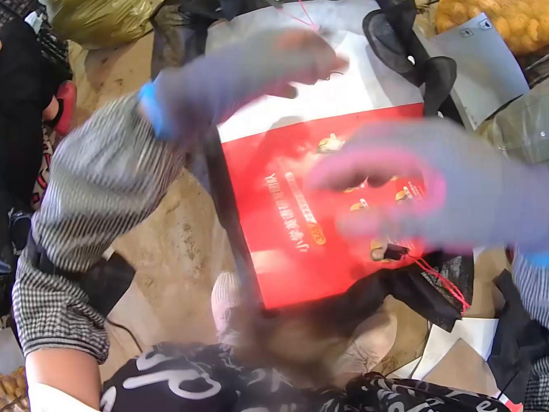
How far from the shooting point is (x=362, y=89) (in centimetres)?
30.3

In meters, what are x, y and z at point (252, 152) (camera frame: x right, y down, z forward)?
(-0.026, -0.061, 0.285)

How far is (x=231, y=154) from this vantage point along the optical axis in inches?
11.18

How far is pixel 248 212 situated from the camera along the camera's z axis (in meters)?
0.241

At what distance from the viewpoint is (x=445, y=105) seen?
0.267m

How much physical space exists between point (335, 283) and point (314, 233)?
0.051 meters

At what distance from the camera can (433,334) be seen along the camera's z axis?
1.589 ft

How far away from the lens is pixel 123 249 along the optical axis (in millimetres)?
588

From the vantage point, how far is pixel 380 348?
0.471 meters

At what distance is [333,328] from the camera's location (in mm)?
470

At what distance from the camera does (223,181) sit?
0.811ft

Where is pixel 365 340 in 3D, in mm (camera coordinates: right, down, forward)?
(187, 290, 462)

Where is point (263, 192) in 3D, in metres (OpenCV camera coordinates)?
(-0.011, -0.014, 0.260)
